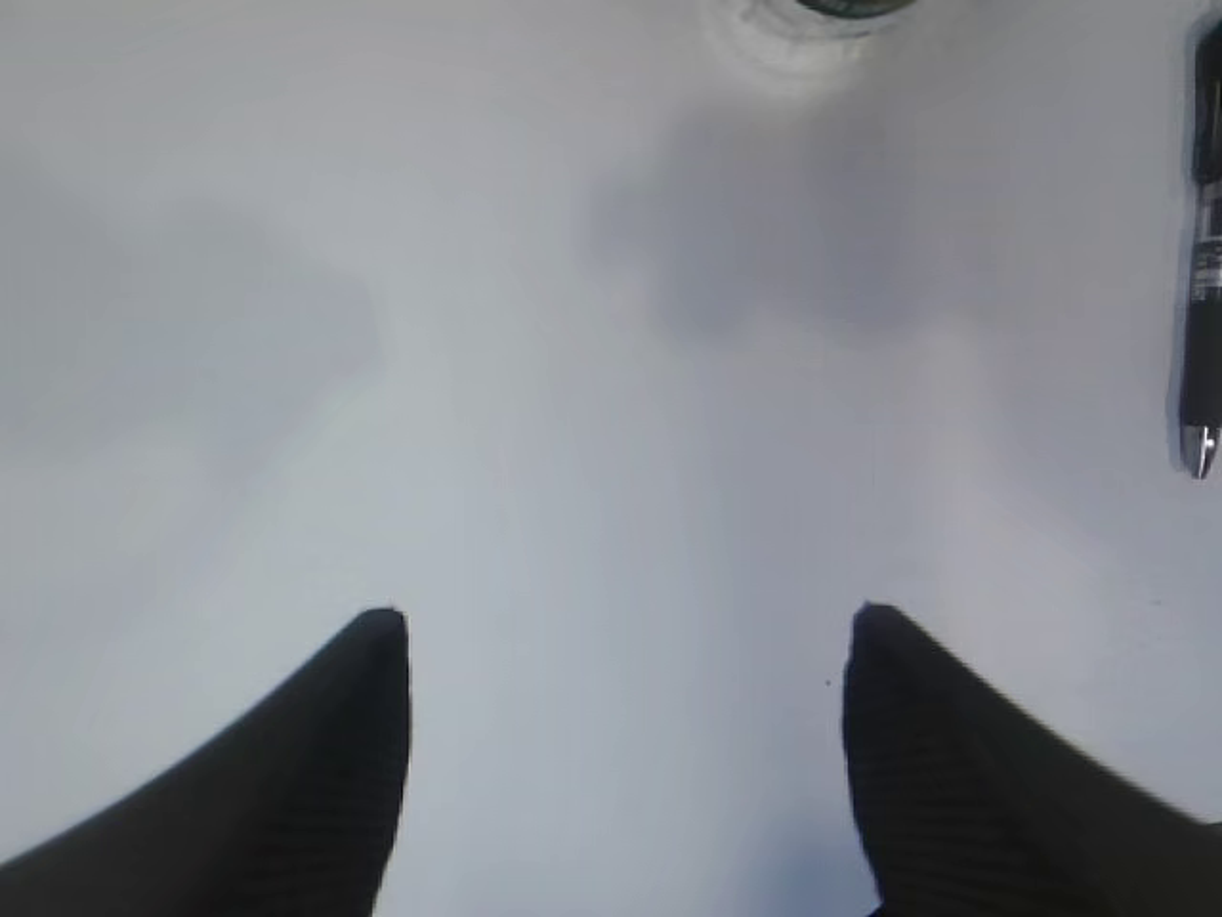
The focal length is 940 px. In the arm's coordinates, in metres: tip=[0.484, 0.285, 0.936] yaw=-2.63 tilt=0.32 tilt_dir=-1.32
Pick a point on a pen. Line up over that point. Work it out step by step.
Pen: at (1194, 400)
Where the gripper would land: (577, 502)
Error right in the image ≈ 0.189 m
Error up in the image ≈ 0.032 m
Image right, in the arm's axes = (cos(yaw), sin(yaw)) = (cos(-2.63), sin(-2.63)) = (-0.872, -0.490)
Image up, in the arm's axes = (-sin(yaw), cos(yaw)) = (0.490, -0.872)
Move = error right × image right + error up × image up = 0.189 × (-0.872, -0.490) + 0.032 × (0.490, -0.872) = (-0.149, -0.121) m
New position = tip + move = (0.484, 0.285) + (-0.149, -0.121) = (0.335, 0.164) m
Length of the move = √((-0.149)² + (-0.121)²) = 0.192 m
Lined up already (within 0.02 m)? 0.192 ≥ 0.02, so no
